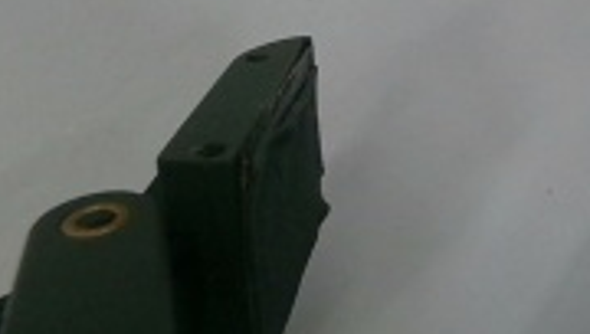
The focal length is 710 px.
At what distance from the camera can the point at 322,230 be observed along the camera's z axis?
13.7 centimetres

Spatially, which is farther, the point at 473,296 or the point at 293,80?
the point at 473,296

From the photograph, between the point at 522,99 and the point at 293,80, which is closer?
the point at 293,80

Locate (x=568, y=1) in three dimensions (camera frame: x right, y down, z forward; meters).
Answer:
(0.060, -0.037, 0.148)

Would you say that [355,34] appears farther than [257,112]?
Yes

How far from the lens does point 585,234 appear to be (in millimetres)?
137

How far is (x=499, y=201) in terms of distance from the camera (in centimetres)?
13.9

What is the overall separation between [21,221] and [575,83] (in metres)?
0.109

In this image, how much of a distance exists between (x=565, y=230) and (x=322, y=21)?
0.214ft

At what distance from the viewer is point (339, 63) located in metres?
0.144

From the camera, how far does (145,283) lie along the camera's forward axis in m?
0.071

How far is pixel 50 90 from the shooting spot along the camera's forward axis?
0.142 m

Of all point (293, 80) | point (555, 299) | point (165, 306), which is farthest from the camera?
point (555, 299)

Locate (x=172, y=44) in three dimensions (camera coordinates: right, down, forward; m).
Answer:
(-0.023, -0.024, 0.145)

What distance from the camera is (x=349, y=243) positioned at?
13.7 cm

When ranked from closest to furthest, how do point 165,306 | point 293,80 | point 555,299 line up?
point 165,306, point 293,80, point 555,299

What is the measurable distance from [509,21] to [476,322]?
0.208 ft

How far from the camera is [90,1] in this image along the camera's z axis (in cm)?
14.6

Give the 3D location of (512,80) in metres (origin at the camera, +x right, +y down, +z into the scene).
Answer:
(0.046, -0.018, 0.144)

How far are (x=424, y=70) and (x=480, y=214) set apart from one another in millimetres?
32

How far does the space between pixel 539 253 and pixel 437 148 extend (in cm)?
2.9

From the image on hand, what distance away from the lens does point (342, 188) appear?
13.9 centimetres
